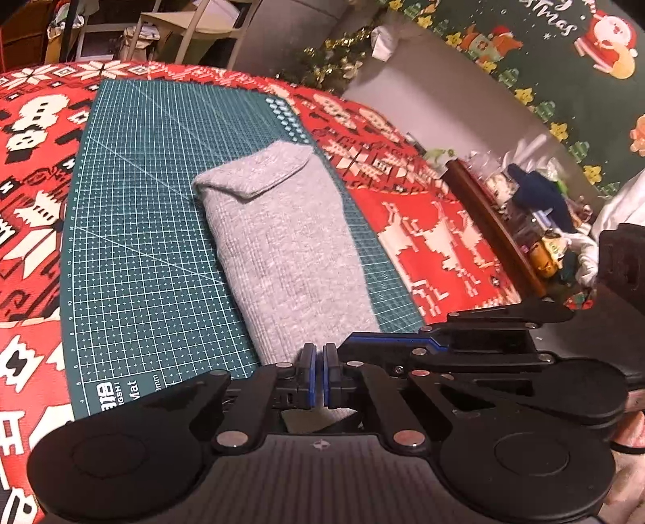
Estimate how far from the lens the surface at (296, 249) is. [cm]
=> approximately 20.2 centimeters
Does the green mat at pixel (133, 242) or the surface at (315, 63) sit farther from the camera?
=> the surface at (315, 63)
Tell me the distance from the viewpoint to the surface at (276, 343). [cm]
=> approximately 17.4 centimeters
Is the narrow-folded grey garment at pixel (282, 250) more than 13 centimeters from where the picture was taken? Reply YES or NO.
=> YES
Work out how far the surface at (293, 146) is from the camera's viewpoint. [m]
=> approximately 0.272 meters
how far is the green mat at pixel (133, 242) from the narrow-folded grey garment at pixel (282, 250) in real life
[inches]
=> approximately 4.3 inches
